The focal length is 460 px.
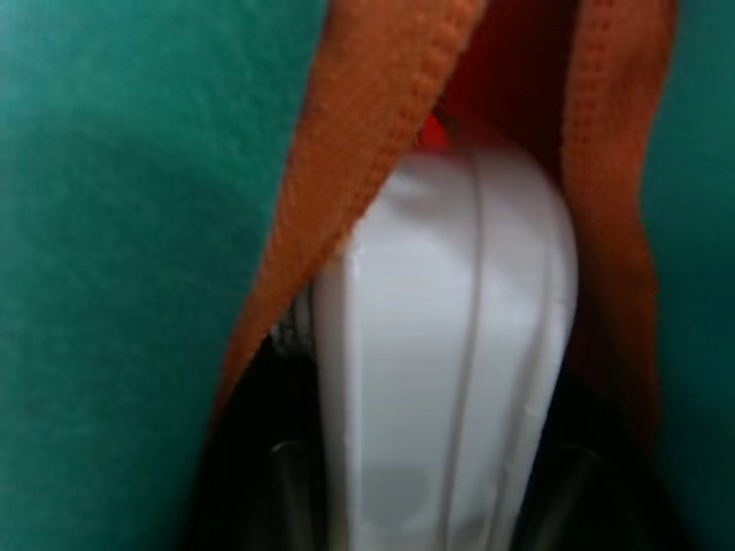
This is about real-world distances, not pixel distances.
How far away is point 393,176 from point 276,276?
2.0 cm

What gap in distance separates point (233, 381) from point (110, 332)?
16mm

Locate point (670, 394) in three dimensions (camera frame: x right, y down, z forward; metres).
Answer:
(0.041, 0.016, 0.061)

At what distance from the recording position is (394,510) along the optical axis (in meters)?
0.062

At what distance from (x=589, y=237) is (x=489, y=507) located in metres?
0.040

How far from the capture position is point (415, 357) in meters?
0.055

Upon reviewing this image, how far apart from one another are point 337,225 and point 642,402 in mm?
52

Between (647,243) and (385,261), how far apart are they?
0.035 meters

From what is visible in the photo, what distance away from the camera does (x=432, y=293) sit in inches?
2.14

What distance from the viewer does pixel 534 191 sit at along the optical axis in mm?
61

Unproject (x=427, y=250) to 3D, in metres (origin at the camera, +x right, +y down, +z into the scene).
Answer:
(0.007, -0.003, 0.055)

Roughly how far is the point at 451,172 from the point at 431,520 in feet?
0.158

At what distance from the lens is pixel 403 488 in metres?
0.060

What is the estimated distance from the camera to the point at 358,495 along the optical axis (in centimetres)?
6.1

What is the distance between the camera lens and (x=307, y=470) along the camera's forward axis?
0.188 feet

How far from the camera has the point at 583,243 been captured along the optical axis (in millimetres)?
64

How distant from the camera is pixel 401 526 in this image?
2.49 inches

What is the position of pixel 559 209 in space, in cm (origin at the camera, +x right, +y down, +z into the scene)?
(2.6, -0.9, 6.1)
